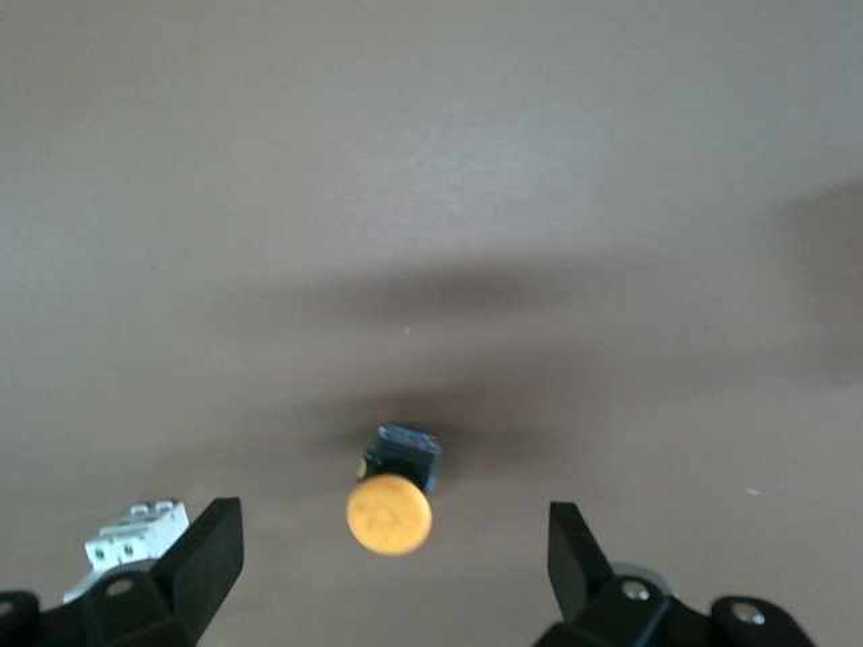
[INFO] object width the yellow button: 4cm
